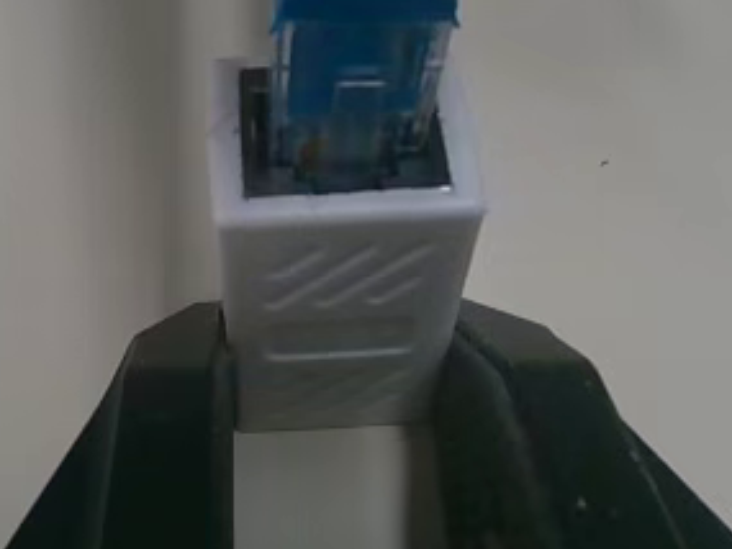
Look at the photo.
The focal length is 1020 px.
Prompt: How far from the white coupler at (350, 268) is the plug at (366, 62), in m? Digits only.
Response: 0.017

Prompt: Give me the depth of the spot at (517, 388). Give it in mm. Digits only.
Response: 77

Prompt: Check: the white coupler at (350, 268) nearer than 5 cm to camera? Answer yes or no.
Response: No.

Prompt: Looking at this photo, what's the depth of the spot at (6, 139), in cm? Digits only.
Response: 11.7

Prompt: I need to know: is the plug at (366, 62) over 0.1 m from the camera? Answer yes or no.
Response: No.

